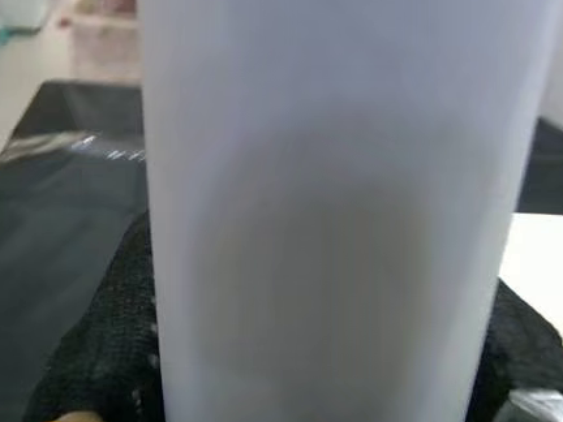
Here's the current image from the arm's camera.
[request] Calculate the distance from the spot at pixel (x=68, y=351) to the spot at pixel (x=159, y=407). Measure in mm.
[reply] I get 12 mm.
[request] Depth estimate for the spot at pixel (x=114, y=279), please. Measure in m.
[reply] Approximately 0.07 m.
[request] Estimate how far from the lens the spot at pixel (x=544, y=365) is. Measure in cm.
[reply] Around 6 cm.
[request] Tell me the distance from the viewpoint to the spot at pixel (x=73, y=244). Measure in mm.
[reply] 422 mm, roughly.
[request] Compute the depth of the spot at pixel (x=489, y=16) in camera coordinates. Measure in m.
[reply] About 0.05 m from the camera.
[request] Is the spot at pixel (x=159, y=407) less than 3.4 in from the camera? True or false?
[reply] true
